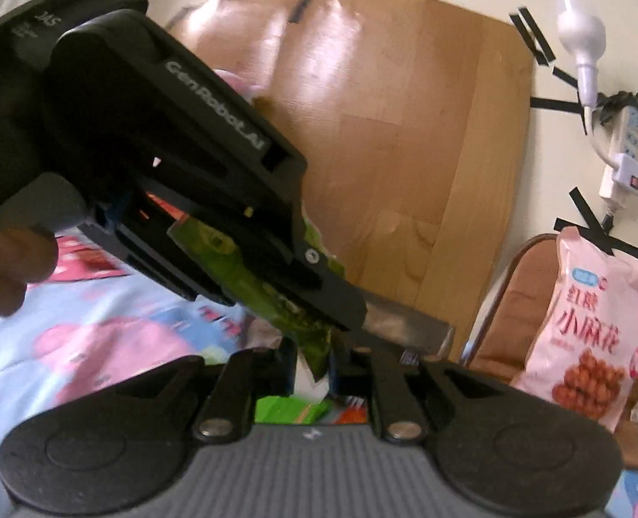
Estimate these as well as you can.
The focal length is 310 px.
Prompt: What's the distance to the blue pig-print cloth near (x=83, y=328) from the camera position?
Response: 24.9cm

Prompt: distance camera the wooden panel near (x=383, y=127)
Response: 41.3cm

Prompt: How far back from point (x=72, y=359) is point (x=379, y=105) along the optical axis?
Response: 20.8cm

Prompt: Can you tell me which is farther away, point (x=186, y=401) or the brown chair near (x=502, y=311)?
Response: the brown chair near (x=502, y=311)

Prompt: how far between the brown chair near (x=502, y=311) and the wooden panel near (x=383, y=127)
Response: 30.3cm

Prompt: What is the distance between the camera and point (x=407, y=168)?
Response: 40.8cm

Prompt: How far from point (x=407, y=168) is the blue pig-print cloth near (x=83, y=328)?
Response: 43.1cm

